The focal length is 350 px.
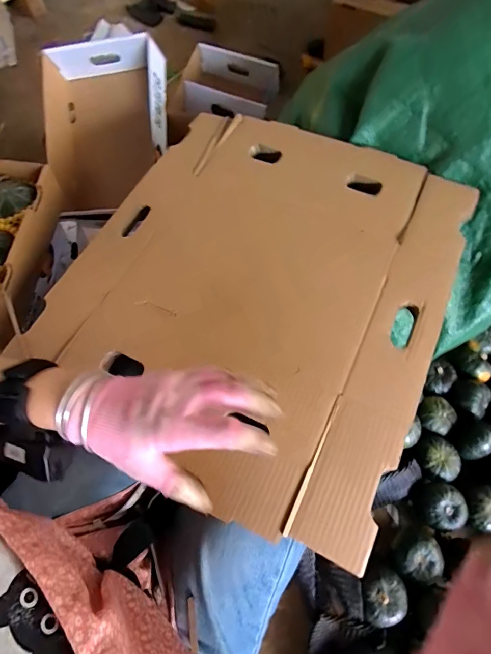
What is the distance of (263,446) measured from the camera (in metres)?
0.26

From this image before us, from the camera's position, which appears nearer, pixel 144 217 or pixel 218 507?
pixel 218 507

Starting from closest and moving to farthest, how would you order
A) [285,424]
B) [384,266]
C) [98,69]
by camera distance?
[285,424]
[384,266]
[98,69]

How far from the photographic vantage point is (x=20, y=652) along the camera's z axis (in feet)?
0.58

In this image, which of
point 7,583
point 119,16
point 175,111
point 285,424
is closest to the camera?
point 7,583

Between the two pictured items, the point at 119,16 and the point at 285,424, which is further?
the point at 119,16

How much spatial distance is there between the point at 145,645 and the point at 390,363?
1.224 feet

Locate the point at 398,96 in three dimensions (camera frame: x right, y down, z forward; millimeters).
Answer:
(240, -365, 574)

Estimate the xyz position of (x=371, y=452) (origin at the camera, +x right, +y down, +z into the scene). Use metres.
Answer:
(0.139, 0.141, 0.394)

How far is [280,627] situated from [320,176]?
82.5 centimetres

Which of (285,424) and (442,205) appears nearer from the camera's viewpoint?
(285,424)

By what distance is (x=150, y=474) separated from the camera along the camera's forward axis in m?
0.26

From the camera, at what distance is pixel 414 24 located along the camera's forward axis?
1.874 ft

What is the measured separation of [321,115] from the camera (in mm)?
676

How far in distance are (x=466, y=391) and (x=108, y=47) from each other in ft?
3.55

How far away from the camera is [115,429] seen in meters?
0.25

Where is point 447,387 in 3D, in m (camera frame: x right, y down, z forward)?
(0.470, 0.145, 0.840)

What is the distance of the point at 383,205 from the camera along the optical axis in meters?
0.55

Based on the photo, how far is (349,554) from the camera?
35.2 cm

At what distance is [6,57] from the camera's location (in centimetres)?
89.2

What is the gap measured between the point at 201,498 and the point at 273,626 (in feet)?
1.98

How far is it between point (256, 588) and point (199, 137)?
2.191ft

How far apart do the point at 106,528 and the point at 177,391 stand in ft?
0.89
